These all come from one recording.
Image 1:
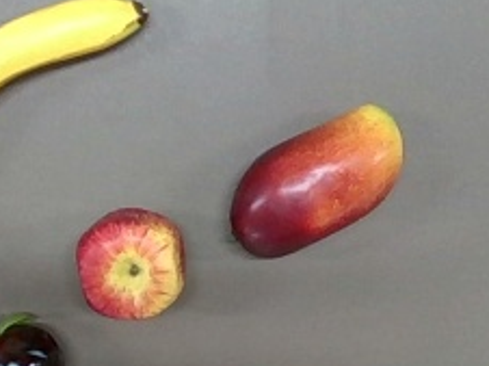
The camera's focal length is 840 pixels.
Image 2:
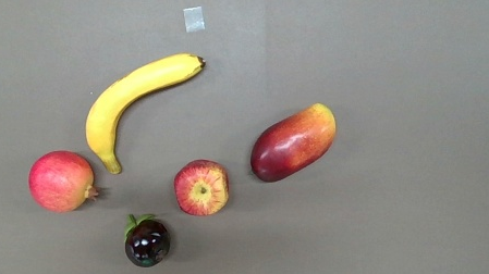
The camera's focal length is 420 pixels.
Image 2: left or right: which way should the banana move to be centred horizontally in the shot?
right

